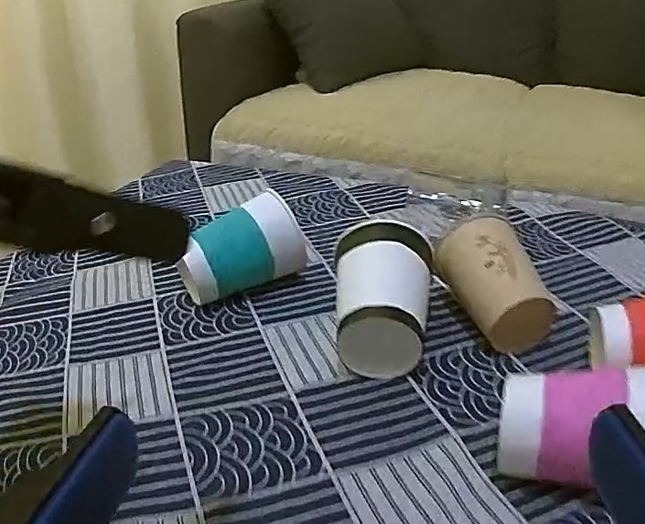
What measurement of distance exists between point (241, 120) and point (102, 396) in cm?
81.3

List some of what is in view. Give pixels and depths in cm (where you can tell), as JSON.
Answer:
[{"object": "teal-banded cup", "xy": [241, 245], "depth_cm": 43.4}, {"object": "plain brown cup", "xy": [493, 283], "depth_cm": 36.6}, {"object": "pink-banded cup", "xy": [585, 423]}]

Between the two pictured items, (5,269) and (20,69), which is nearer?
(5,269)

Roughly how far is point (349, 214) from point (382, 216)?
36 millimetres

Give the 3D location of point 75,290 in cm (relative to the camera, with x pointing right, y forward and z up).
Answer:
(-22.6, 47.8, -2.6)

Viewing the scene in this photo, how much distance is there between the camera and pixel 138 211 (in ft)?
0.561

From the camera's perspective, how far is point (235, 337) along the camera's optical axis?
413 millimetres

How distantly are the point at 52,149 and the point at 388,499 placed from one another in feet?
3.462

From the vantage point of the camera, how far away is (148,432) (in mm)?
326

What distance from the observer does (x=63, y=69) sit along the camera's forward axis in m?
1.038

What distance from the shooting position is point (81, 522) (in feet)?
0.287

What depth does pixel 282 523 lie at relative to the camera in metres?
0.266

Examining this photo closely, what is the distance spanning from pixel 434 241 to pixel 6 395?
393 millimetres

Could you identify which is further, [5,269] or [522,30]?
[522,30]

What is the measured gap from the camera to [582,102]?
1056 millimetres

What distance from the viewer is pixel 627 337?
0.303 metres

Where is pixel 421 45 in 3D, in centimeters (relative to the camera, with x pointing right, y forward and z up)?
(23.8, 129.8, 53.5)

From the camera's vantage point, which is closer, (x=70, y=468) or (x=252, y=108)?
(x=70, y=468)
